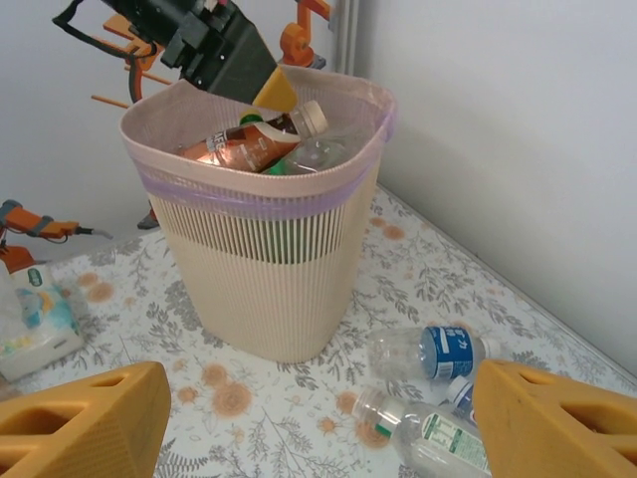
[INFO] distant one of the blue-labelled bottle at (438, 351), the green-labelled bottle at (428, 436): The blue-labelled bottle.
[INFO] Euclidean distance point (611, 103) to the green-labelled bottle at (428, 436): 0.446 metres.
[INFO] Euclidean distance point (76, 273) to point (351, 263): 0.466 metres.
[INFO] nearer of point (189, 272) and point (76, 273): Point (189, 272).
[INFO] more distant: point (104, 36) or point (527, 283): Point (527, 283).
